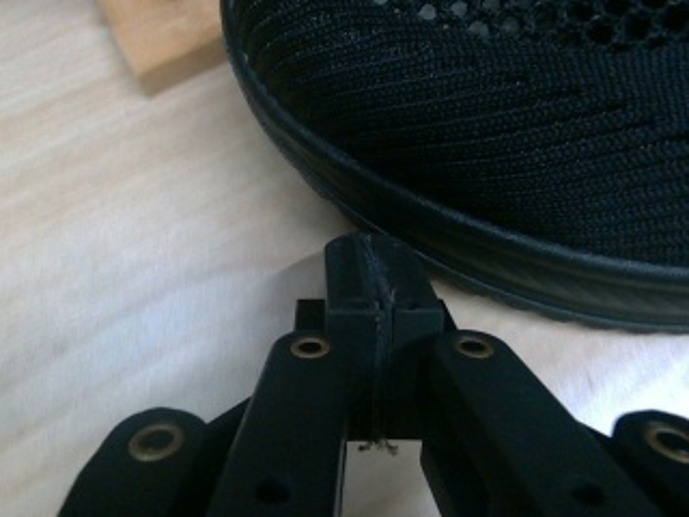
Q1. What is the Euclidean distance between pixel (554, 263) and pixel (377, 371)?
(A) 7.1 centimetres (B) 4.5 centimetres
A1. (B) 4.5 centimetres

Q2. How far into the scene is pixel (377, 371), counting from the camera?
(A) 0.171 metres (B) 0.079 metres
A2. (B) 0.079 metres

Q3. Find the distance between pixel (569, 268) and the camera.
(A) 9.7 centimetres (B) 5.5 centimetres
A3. (A) 9.7 centimetres

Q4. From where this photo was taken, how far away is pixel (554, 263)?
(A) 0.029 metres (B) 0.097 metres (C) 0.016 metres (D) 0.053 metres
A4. (B) 0.097 metres

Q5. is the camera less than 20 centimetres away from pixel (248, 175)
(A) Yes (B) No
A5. (A) Yes

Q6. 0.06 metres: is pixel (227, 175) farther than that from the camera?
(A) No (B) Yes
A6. (B) Yes

